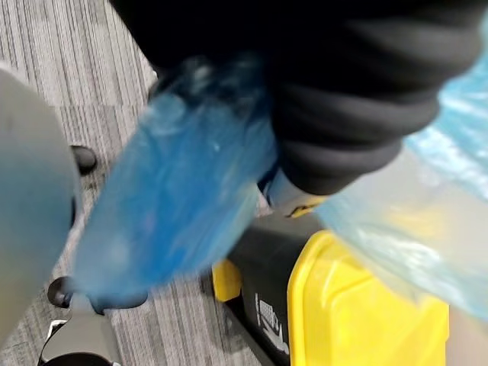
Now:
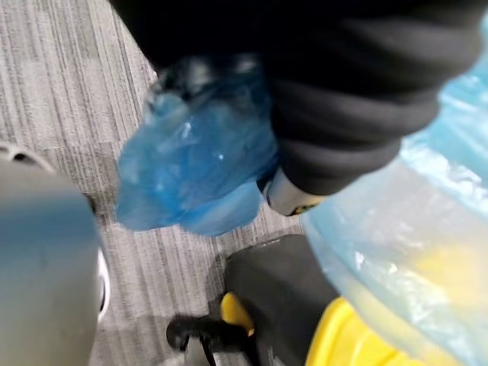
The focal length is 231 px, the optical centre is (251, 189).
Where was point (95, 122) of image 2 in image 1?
[100, 85]
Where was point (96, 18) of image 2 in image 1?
out of view
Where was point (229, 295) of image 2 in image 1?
[219, 259]
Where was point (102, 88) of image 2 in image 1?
[108, 54]
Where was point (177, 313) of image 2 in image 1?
hidden
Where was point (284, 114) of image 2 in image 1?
on the gripper
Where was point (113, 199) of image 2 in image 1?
[113, 160]
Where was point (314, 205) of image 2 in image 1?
on the gripper
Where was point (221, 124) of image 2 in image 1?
moved
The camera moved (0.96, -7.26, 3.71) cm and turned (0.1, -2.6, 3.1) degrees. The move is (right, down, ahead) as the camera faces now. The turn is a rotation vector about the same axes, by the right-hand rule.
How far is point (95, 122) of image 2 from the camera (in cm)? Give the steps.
Same point in image 1: (100, 85)
Lens distortion: small
Corrected for the turn = (100, 85) rotated by (-0.1, 2.6, -3.1) degrees = (109, 96)
Parallax in y = 96 − 122 = -26 px
Pixels from centre = 96 − 189 = -93 px
Depth = (focal length × move down − pixels from centre × move ahead) / parallax = (231 × (-7.26) − (-93) × 3.71) / (-26) = (-1677.06 − (-345.03)) / (-26) = -1332.03 / (-26) = 51.2 cm
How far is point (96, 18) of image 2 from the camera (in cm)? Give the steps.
Same point in image 1: out of view, so can't triangulate
Depth by eye ≈ 52.5 cm
